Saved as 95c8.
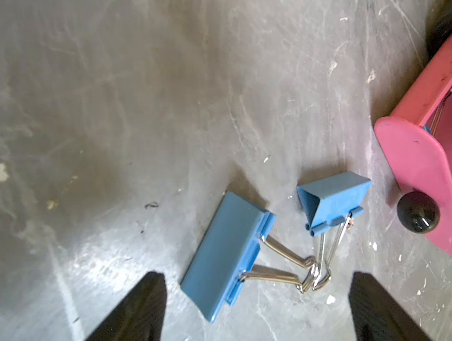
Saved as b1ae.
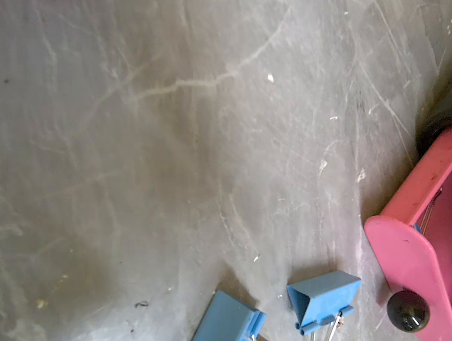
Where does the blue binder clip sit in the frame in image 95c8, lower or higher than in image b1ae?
higher

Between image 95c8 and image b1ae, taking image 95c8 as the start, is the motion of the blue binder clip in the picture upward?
no

